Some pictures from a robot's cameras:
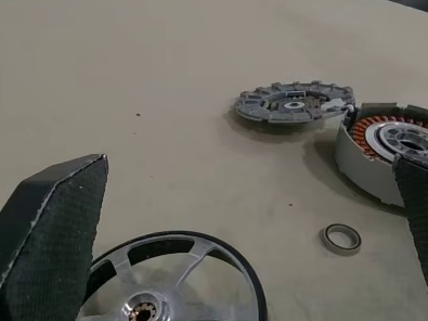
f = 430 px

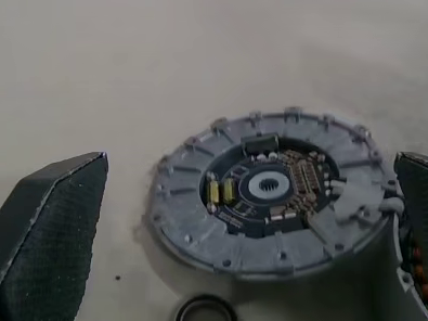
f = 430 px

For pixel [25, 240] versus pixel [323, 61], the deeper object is pixel [323, 61].
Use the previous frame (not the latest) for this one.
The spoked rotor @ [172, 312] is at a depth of 13.7 cm.
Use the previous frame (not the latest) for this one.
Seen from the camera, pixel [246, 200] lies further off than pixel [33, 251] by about 17.5 cm.
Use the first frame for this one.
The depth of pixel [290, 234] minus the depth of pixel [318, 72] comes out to -18.7 cm.
